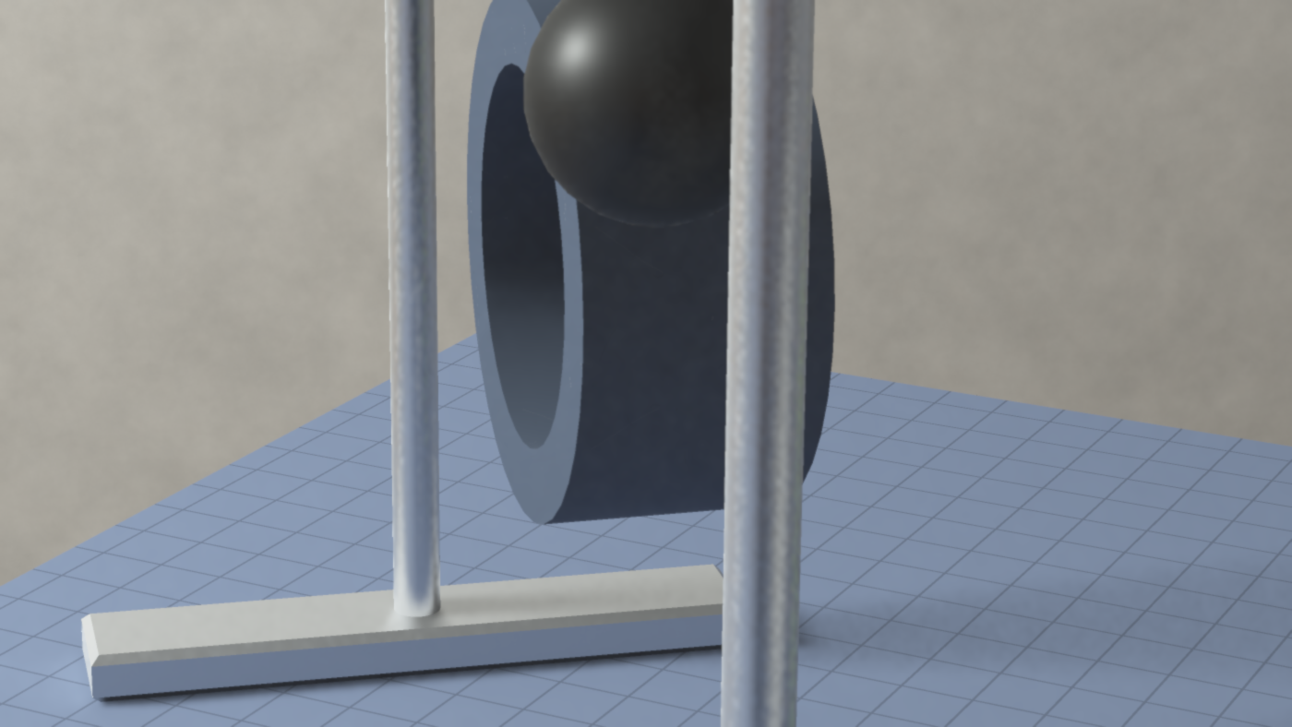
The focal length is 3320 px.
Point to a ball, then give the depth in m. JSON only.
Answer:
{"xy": [635, 106], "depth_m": 0.514}

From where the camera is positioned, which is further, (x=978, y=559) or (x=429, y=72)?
(x=978, y=559)

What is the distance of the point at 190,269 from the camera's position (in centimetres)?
291.1

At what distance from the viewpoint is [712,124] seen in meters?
0.516

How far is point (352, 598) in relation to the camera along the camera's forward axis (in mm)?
816

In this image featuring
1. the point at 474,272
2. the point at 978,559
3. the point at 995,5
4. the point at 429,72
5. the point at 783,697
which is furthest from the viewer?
the point at 995,5

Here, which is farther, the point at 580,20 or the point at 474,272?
the point at 474,272

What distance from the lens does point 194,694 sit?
789mm

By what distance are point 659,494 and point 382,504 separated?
287 mm

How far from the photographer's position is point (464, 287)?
9.670 feet

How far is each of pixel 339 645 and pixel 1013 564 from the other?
189 mm

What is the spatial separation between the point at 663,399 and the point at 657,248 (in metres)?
0.029

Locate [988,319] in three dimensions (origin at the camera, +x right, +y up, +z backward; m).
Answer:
(0.312, 0.040, -3.019)

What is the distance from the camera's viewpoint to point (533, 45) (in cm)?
53.0

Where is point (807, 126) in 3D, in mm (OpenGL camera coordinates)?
(23, 33, -465)

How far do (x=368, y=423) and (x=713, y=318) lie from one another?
380 mm

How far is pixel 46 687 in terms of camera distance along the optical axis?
79.2 cm

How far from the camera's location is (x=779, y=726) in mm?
490
